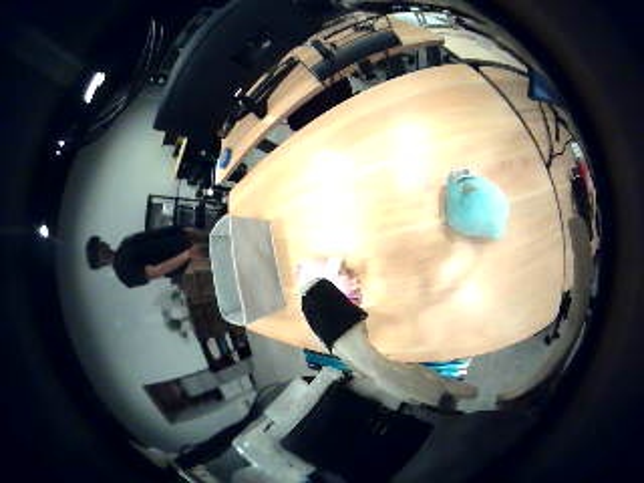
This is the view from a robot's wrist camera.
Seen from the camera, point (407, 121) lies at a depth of 27.5 cm.
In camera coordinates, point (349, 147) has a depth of 36.9 cm.
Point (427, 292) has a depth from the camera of 26.3 cm.
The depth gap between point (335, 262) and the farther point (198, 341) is 125.2 cm.
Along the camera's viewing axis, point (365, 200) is 34.6 cm out.
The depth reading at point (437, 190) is 25.3 cm.
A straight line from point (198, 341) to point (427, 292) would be 280.5 cm long.
